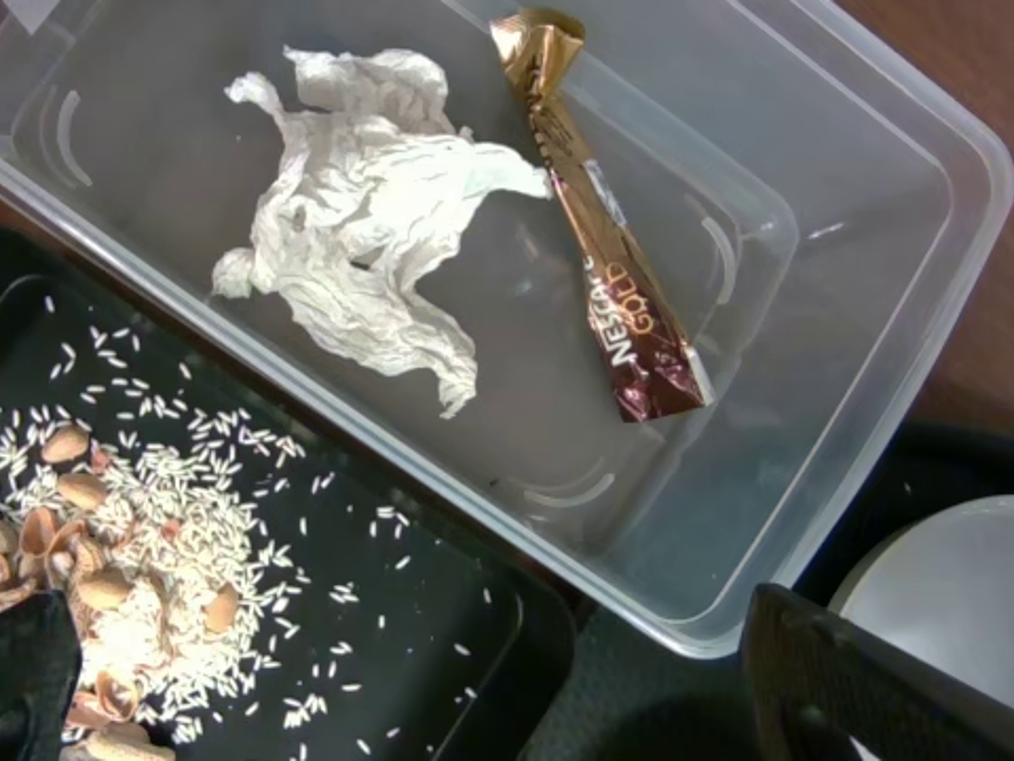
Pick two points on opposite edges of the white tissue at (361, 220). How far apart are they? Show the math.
Actual span ~ 11.5 cm
Endpoints: (304, 328), (443, 70)
Apparent span = sqrt((443 - 304)**2 + (328 - 70)**2) = 293 px
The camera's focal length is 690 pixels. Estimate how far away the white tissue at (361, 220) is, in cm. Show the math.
Distance = focal length * actual span / apparent span = 690 * 11.5 / 293 = 27.1 cm
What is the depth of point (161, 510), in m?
0.270
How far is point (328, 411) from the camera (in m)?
0.187
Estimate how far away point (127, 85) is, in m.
0.280
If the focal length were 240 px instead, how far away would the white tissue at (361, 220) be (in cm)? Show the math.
Distance = focal length * actual span / apparent span = 240 * 11.5 / 293 = 9.4 cm
